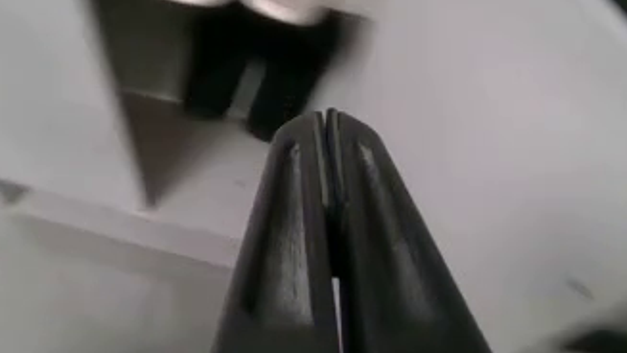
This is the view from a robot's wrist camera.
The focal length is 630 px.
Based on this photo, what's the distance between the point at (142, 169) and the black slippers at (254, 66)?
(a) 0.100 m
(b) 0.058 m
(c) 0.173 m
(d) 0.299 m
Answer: (d) 0.299 m
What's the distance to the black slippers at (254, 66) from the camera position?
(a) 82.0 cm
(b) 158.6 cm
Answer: (a) 82.0 cm
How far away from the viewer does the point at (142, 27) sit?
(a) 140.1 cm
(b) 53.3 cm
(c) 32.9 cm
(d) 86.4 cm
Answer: (d) 86.4 cm
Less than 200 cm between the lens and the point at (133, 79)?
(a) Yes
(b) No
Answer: (a) Yes
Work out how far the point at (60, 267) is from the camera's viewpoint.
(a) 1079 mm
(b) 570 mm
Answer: (a) 1079 mm
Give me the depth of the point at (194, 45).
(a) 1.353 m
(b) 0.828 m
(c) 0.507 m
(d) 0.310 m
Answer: (b) 0.828 m
